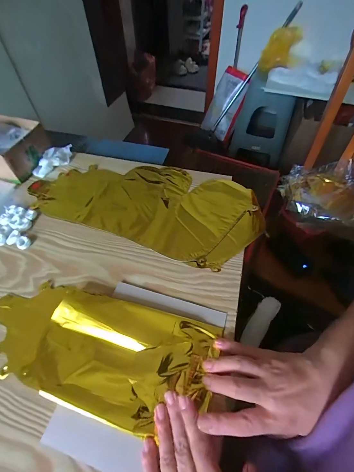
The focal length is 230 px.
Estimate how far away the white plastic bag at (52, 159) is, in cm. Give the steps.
Edges: (32, 172), (71, 150)
True span ≈ 10.0 cm
Span in the image = √((71 − 32)² + (172 − 150)²) = 45 px
Depth = focal length × true span ÷ span in the image = 230 × 10.0 ÷ 45 = 51.1 cm
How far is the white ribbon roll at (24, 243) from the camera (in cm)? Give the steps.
Edges: (15, 242), (31, 242)
True span ≈ 2.7 cm
Span in the image = 31 − 15 = 16 px
Depth = focal length × true span ÷ span in the image = 230 × 2.7 ÷ 16 = 38.8 cm
